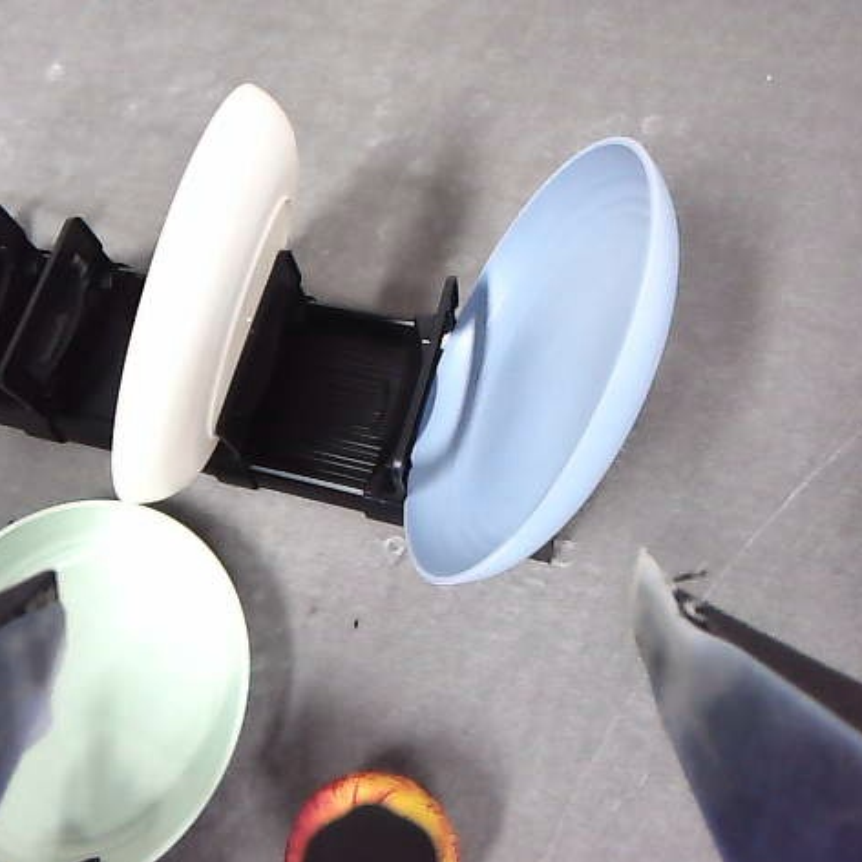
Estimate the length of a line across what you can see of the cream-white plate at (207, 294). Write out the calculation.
True size ≈ 17.3 cm
Edges: (131, 501), (272, 99)
Size in pixels = √((272 − 131)² + (501 − 99)²) = 426 px
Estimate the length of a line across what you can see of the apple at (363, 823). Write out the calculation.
True size ≈ 6.4 cm
Edges: (294, 823), (450, 823)
Size in pixels = 450 − 294 = 156 px
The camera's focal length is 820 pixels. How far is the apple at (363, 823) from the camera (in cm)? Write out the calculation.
Depth = focal length × true size ÷ size in pixels = 820 × 6.4 ÷ 156 = 33.6 cm
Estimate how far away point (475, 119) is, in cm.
52.0
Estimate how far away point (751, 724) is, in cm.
10.1
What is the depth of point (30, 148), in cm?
58.5
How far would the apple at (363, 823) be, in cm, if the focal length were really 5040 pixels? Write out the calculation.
Depth = focal length × true size ÷ size in pixels = 5040 × 6.4 ÷ 156 = 206.8 cm
